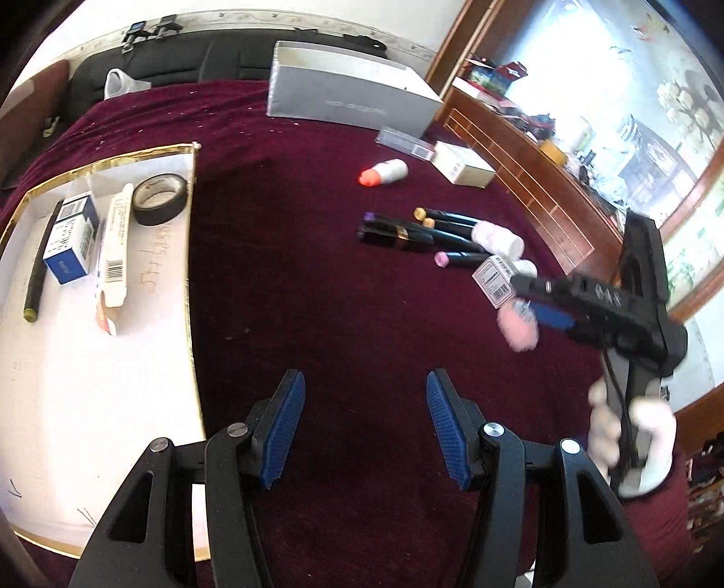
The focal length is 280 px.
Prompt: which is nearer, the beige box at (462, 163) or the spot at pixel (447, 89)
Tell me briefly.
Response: The beige box at (462, 163), by the look of it.

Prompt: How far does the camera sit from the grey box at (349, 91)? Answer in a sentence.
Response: It's 33.3 centimeters away.

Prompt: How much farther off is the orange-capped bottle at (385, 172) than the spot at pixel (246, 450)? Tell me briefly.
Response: Around 23.8 centimeters deeper.

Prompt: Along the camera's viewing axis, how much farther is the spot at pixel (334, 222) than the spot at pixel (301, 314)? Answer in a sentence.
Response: My estimate is 6.4 centimeters.

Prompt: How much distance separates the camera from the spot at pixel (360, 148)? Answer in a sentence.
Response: The spot at pixel (360, 148) sits about 36.6 centimeters away.

